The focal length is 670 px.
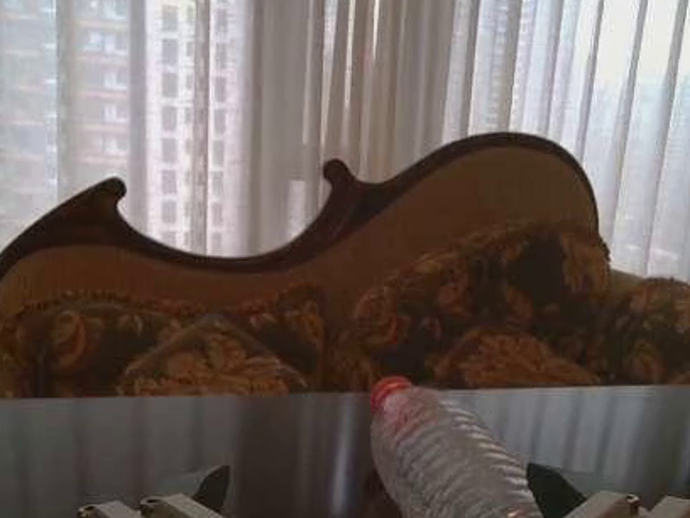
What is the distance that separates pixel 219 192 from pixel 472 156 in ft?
2.912

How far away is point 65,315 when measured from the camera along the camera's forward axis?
54.46 inches

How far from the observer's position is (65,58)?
82.21 inches

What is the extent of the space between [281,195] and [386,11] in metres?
0.719

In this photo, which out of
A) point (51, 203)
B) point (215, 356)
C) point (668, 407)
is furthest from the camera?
point (51, 203)

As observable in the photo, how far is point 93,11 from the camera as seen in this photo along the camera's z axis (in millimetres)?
2092

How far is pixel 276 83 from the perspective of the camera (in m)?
2.275

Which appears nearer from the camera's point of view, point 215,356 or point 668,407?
point 668,407

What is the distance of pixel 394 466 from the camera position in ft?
1.073

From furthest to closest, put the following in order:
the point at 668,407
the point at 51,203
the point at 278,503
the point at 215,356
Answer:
the point at 51,203
the point at 215,356
the point at 668,407
the point at 278,503

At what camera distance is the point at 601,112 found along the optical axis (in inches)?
102.77

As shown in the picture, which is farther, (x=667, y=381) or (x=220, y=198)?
(x=220, y=198)

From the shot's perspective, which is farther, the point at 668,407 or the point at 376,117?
the point at 376,117

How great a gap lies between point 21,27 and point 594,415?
2.086m

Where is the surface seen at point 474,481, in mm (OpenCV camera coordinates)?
(54, 94, 272)

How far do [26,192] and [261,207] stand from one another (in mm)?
742

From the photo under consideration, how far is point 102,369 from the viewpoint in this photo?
1.360m

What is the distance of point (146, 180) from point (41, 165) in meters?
0.317

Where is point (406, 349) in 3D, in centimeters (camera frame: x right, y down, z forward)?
(14.2, 21.0, 152.5)

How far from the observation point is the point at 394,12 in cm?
235.9

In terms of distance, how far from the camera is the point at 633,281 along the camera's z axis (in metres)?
1.717

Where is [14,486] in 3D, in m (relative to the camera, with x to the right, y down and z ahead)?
(-0.170, 0.117, 0.330)

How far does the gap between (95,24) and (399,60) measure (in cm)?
99.5
